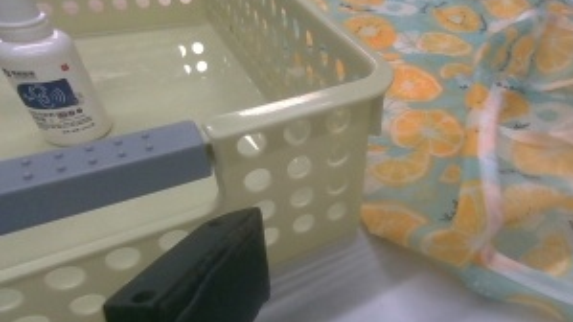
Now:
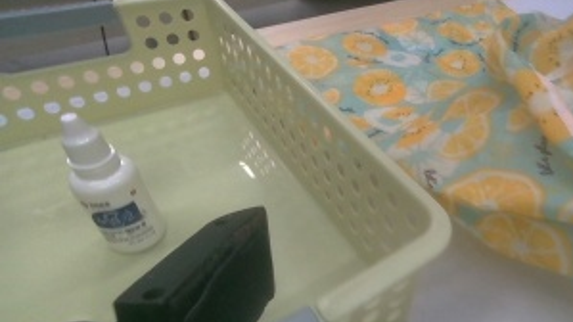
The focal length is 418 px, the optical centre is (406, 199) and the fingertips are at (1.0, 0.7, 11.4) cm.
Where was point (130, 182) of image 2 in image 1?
[61, 56]
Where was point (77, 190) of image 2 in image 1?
[1, 54]
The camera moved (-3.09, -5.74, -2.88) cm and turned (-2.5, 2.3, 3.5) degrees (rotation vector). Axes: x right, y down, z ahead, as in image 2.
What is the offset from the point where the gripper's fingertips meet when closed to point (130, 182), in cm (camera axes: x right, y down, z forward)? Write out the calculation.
Match in image 1: (61, 56)
Lens distortion: small
Corrected for the turn = (61, 56) rotated by (2.5, -2.3, -3.5) degrees = (17, 53)
Shift in y = 53 - 182 = -129 px
Pixels from centre = 53 - 199 = -146 px
Depth = (focal length · move down - pixels from centre · move ahead) / shift = (418 · (-5.74) - (-146) · (-2.88)) / (-129) = (-2399.32 - 420.48) / (-129) = -2819.8 / (-129) = 21.9 cm
Right of the camera ≈ -14.7 cm
Down from the camera ≈ -0.9 cm
Offset = (right, down, depth) - fingertips = (-14.7, -0.9, 21.9) - (1.0, 0.7, 11.4) = (-15.7, -1.6, 10.5) cm
Would the fingertips close on that exact spot? no
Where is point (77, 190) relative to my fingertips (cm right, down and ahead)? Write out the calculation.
Match in image 1: (1, 54)
Lens distortion: small
Corrected for the turn = (1, 54) rotated by (2.5, -2.3, -3.5) degrees = (-49, 54)
Shift in y = 54 - 190 = -136 px
Pixels from centre = 54 - 199 = -145 px
Depth = (focal length · move down - pixels from centre · move ahead) / shift = (418 · (-5.74) - (-145) · (-2.88)) / (-136) = (-2399.32 - 417.6) / (-136) = -2816.92 / (-136) = 20.7 cm
Right of the camera ≈ -16.5 cm
Down from the camera ≈ -0.5 cm
Offset = (right, down, depth) - fingertips = (-16.5, -0.5, 20.7) - (1.0, 0.7, 11.4) = (-17.5, -1.2, 9.3) cm
Would the fingertips close on that exact spot? no
